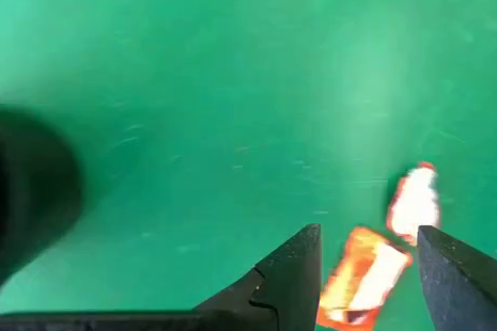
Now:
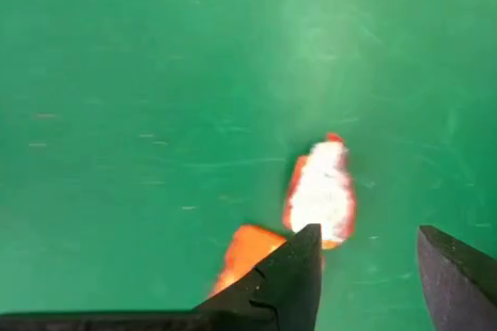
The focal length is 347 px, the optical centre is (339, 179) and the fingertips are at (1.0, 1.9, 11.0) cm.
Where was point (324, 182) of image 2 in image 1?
[418, 197]
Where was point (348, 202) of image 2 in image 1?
[435, 212]
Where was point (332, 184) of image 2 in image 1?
[424, 198]
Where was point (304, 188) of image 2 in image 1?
[403, 200]
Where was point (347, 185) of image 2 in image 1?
[435, 199]
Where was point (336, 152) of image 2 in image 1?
[430, 175]
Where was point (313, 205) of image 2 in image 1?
[411, 212]
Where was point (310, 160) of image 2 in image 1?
[408, 181]
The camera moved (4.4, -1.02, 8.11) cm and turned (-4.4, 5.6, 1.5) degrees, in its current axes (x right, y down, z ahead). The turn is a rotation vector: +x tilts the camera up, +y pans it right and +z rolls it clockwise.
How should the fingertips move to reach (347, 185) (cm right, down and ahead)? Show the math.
Match in image 1: (435, 199)
Lens distortion: small
Corrected for the turn = (435, 199) rotated by (4.4, -5.6, -1.5) degrees = (399, 170)
Parallax in x = 399 − 347 = 52 px
Pixels from centre = 399 − 339 = 60 px
Depth = (focal length × move right − pixels from centre × move ahead) / parallax = (347 × 4.4 − 60 × 8.11) / 52 = (1526.8 − 486.6) / 52 = 1040.2 / 52 = 20.0 cm
Right of the camera = (x − centre x) × depth / focal length = (347 − 339) × 20.0 / 347 = 0.5 cm
Down from the camera = (y − centre y) × depth / focal length = (185 − 179) × 20.0 / 347 = 0.3 cm
Offset = (right, down, depth) − fingertips = (0.5, 0.3, 20.0) − (1.0, 1.9, 11.0) = (-0.5, -1.6, 9.0) cm
Is that point where the fingertips would close? no
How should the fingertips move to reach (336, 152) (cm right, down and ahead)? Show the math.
Match in image 1: (430, 175)
Lens distortion: small
Corrected for the turn = (430, 175) rotated by (4.4, -5.6, -1.5) degrees = (394, 147)
Parallax in x = 394 − 336 = 58 px
Pixels from centre = 394 − 339 = 55 px
Depth = (focal length × move right − pixels from centre × move ahead) / parallax = (347 × 4.4 − 55 × 8.11) / 58 = (1526.8 − 446.05) / 58 = 1080.75 / 58 = 18.6 cm
Right of the camera = (x − centre x) × depth / focal length = (336 − 339) × 18.6 / 347 = -0.2 cm
Down from the camera = (y − centre y) × depth / focal length = (152 − 179) × 18.6 / 347 = -1.4 cm
Offset = (right, down, depth) − fingertips = (-0.2, -1.4, 18.6) − (1.0, 1.9, 11.0) = (-1.2, -3.3, 7.6) cm
Is that point where the fingertips would close? no
